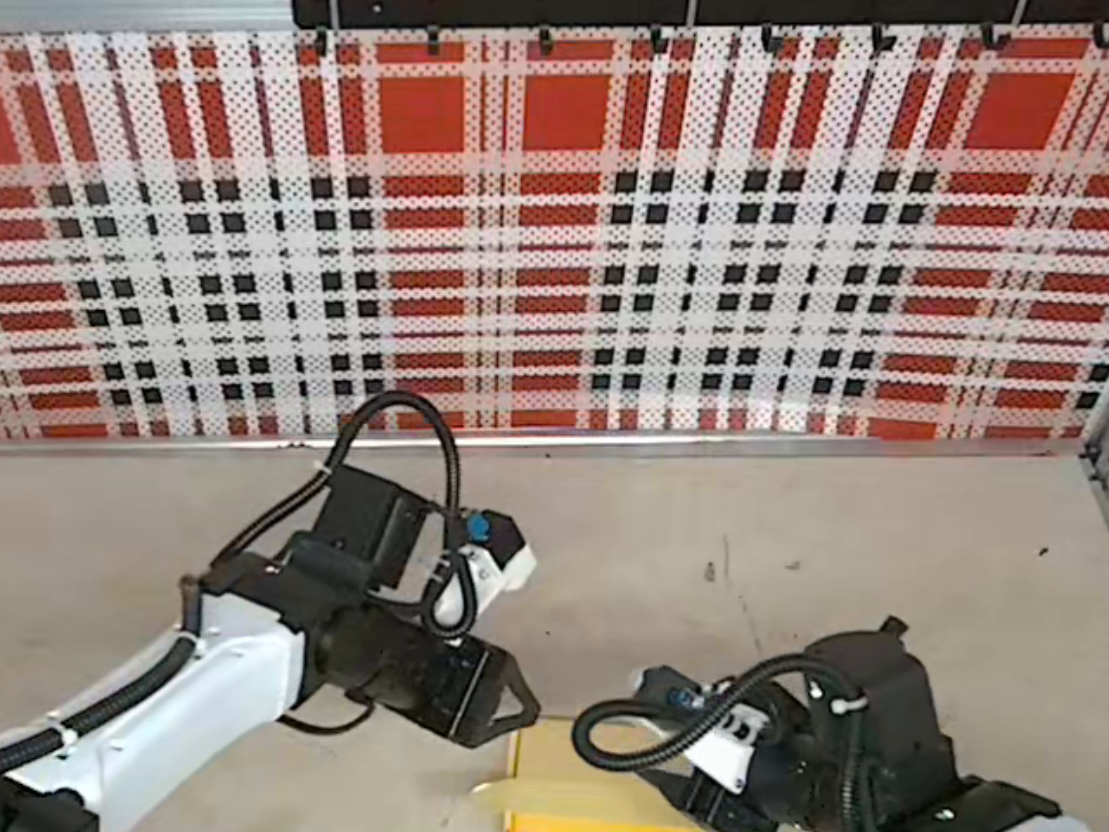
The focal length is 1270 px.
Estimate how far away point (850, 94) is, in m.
1.001
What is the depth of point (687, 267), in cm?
114.6
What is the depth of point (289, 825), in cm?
97.7
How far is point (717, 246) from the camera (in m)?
1.126
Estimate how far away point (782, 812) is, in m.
0.758
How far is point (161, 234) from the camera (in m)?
1.098
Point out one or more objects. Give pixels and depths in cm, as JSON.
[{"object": "black hook rail", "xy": [320, 16], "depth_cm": 90.1}]
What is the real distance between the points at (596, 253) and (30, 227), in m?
0.491
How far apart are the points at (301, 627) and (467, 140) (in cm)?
54.9
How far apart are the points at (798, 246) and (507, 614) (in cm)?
50.9
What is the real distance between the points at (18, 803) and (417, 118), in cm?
69.3
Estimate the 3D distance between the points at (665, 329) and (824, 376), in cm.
17.2
